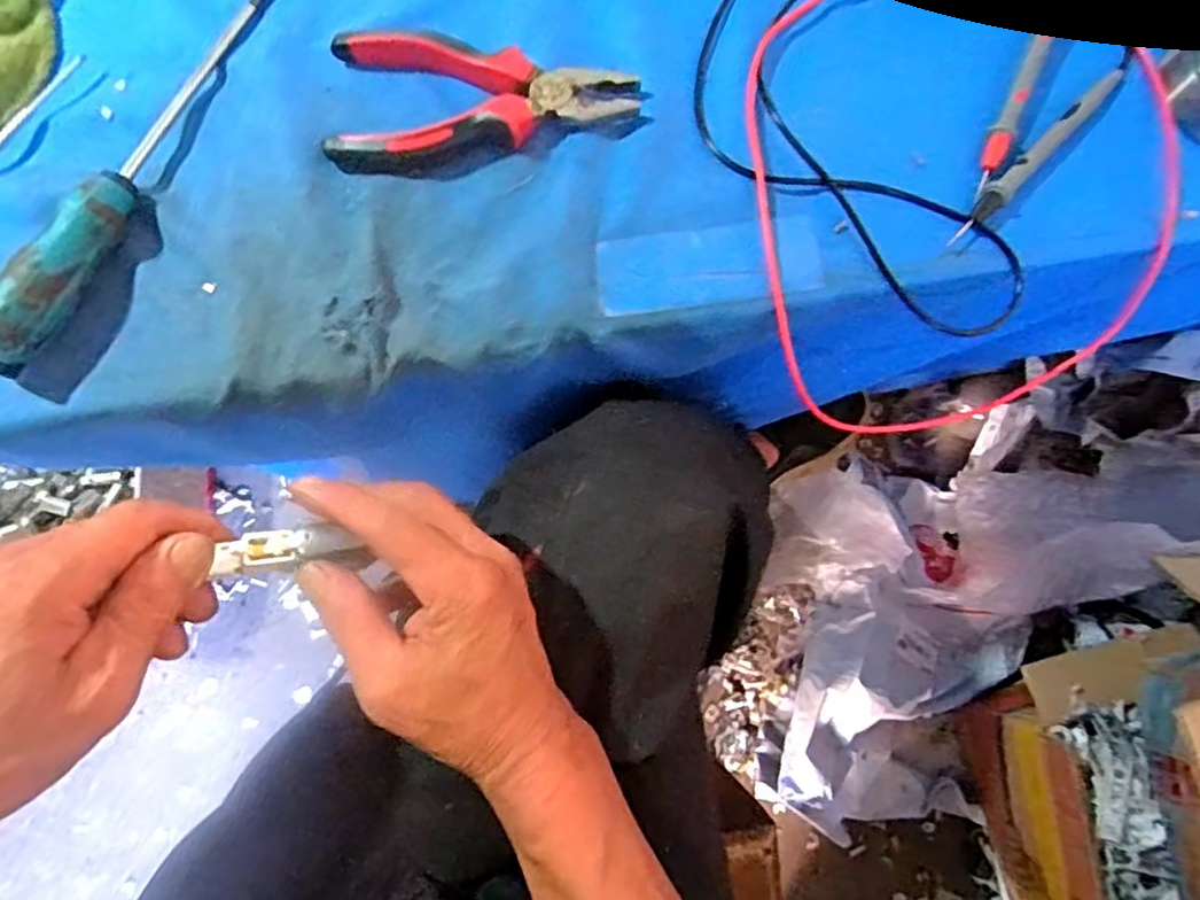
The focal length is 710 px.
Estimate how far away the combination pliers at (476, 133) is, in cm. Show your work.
Edges: (339, 60), (638, 78)
Physical span across the line of sight: about 15.5 cm
Apparent span = sqrt((638 - 339)^2 + (78 - 60)^2) = 300 px
Depth = focal length * physical span / apparent span = 710 * 15.5 / 300 = 36.7 cm
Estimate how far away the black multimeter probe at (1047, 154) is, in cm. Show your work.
Edges: (1119, 68), (953, 244)
Physical span across the line of sight: about 12.7 cm
Apparent span = sqrt((1119 - 953)^2 + (244 - 68)^2) = 242 px
Depth = focal length * physical span / apparent span = 710 * 12.7 / 242 = 37.3 cm
